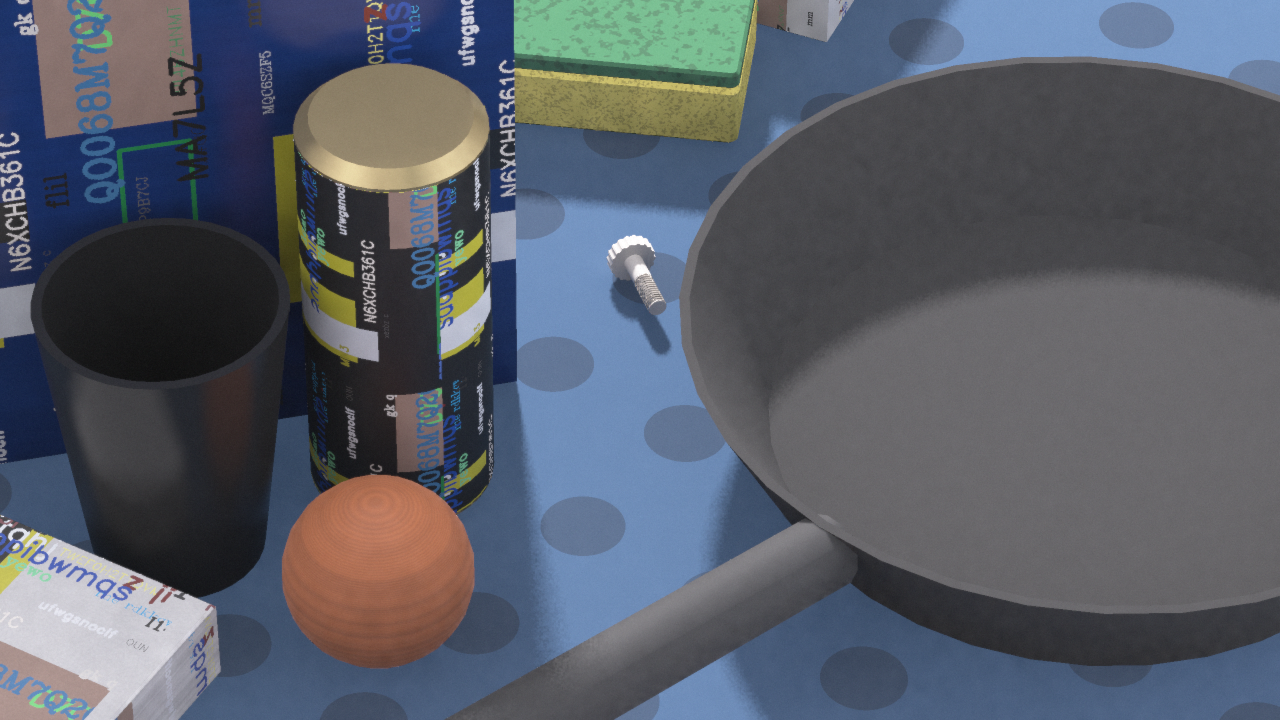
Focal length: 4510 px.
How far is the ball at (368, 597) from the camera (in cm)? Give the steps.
True span ≈ 5.2 cm
Edge pixels: (347, 662), (408, 480)
Span in the image = √((408 − 347)² + (662 − 480)²) = 192 px
Distance = focal length × true span / span in the image = 4510 × 5.2 / 192 = 122.1 cm
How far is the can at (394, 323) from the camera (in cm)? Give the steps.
True span ≈ 12.0 cm
Edge pixels: (390, 64), (397, 476)
Span in the image = √((397 − 390)² + (476 − 64)²) = 412 px
Distance = focal length × true span / span in the image = 4510 × 12.0 / 412 = 131.4 cm
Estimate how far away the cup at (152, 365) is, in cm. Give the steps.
True span ≈ 9.9 cm
Edge pixels: (132, 570), (168, 218)
Span in the image = √((168 − 132)² + (570 − 218)²) = 354 px
Distance = focal length × true span / span in the image = 4510 × 9.9 / 354 = 126.1 cm
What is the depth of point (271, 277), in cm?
123.7
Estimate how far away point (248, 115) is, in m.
1.245
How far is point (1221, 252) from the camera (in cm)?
137.9
